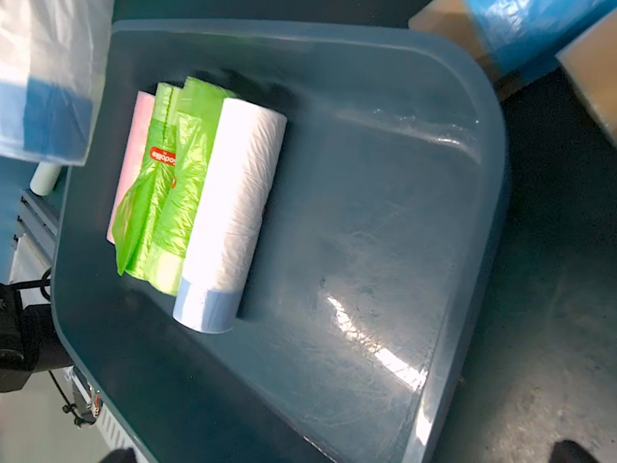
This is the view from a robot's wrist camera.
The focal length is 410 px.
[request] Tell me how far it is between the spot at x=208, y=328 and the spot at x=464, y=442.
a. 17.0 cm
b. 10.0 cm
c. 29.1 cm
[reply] a
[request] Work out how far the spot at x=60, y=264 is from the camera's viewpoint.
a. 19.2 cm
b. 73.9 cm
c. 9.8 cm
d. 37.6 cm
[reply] d
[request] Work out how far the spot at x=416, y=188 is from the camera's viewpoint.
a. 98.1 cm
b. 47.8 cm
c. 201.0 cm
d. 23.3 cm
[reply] d
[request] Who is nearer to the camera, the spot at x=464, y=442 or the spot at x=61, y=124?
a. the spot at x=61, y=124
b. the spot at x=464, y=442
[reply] a
